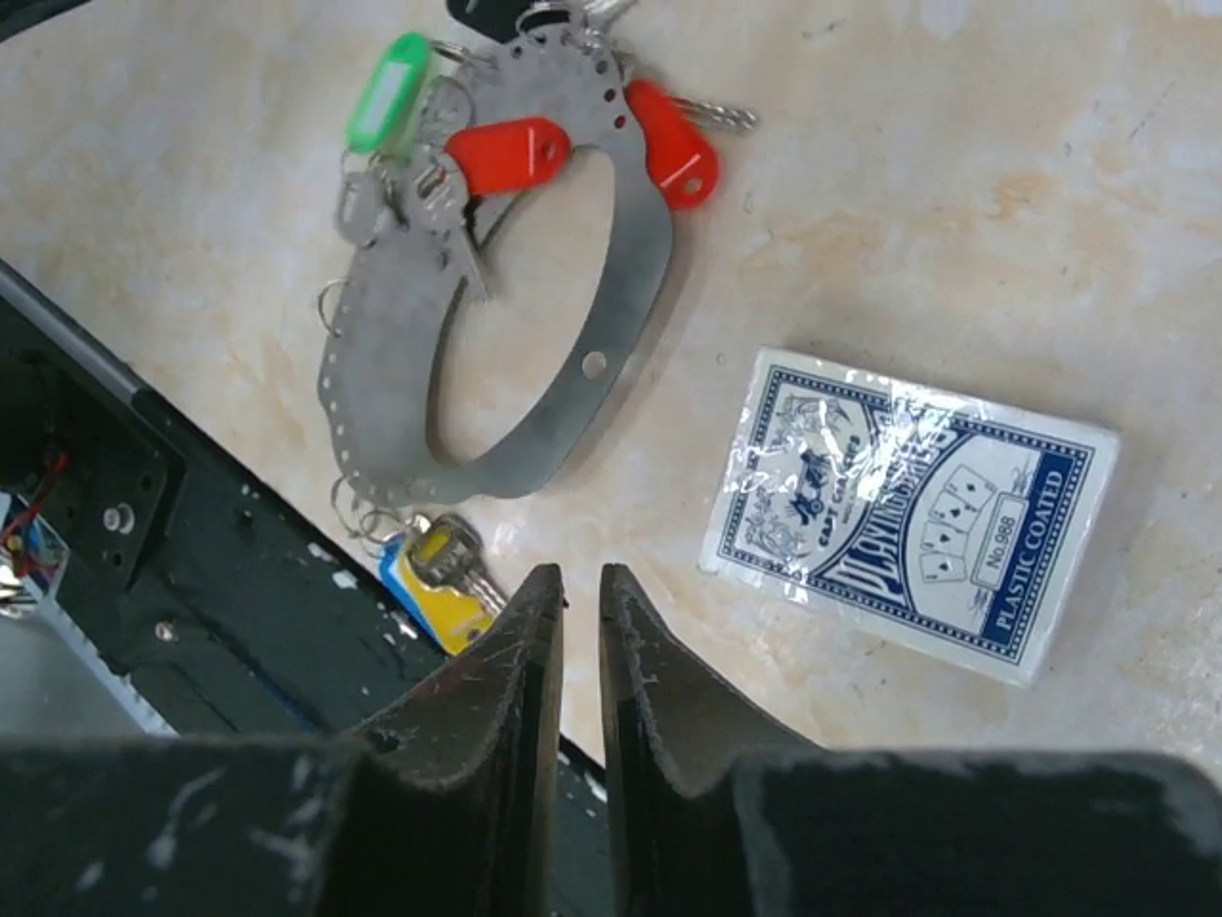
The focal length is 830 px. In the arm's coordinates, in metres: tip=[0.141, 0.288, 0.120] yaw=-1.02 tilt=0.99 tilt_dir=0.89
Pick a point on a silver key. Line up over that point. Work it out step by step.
Silver key: at (438, 191)
Going straight down, the gripper lands at: (733, 549)
Offset right in the image ≈ -0.107 m
Offset up in the image ≈ 0.120 m
Image right, in the arm's axes = (cos(yaw), sin(yaw)) = (cos(-1.02), sin(-1.02)) = (0.523, -0.852)
Image up, in the arm's axes = (-sin(yaw), cos(yaw)) = (0.852, 0.523)
Move = offset right × image right + offset up × image up = -0.107 × (0.523, -0.852) + 0.120 × (0.852, 0.523) = (0.046, 0.154) m
Target = tip + move = (0.141, 0.288) + (0.046, 0.154) = (0.187, 0.442) m
Distance to move = √(0.046² + 0.154²) = 0.161 m
Already lined up (within 0.02 m)? 0.161 ≥ 0.02, so no
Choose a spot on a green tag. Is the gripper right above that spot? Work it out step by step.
Green tag: at (403, 65)
Going straight down, the gripper lands at: (733, 549)
Offset right in the image ≈ -0.119 m
Offset up in the image ≈ 0.164 m
Image right, in the arm's axes = (cos(yaw), sin(yaw)) = (cos(-1.02), sin(-1.02)) = (0.523, -0.852)
Image up, in the arm's axes = (-sin(yaw), cos(yaw)) = (0.852, 0.523)
Move = offset right × image right + offset up × image up = -0.119 × (0.523, -0.852) + 0.164 × (0.852, 0.523) = (0.077, 0.187) m
Target = tip + move = (0.141, 0.288) + (0.077, 0.187) = (0.218, 0.475) m
Distance to move = √(0.077² + 0.187²) = 0.202 m
Lined up (within 0.02 m)? 0.202 ≥ 0.02, so no
